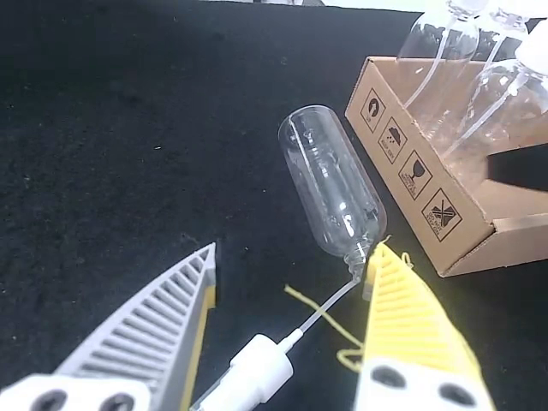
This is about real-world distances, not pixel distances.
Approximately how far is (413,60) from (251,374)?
0.740 feet

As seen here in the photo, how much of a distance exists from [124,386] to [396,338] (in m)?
0.059

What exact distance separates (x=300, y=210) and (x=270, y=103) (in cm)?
10.3

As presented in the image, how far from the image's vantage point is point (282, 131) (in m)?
0.268

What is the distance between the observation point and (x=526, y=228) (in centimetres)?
19.3

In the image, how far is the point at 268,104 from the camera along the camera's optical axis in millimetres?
297

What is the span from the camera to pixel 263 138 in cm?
27.1

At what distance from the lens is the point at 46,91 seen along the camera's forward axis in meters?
0.259

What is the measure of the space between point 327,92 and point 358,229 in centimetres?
15.9

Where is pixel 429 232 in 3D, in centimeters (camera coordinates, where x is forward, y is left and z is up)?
(23.5, -10.0, -2.0)

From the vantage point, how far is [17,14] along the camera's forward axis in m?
0.306

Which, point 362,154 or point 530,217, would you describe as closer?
point 530,217

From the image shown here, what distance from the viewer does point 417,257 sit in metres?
0.235

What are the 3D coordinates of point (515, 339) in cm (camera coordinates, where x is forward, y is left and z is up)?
(20.9, -13.5, -7.5)

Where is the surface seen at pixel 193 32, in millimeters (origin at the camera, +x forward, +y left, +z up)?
(342, 61, 146)

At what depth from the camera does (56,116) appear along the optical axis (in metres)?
0.247

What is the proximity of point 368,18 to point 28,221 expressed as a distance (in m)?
0.388

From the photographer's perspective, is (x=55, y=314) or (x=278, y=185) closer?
(x=55, y=314)

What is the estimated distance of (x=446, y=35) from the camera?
0.249 metres

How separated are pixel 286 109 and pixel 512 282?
18.8cm
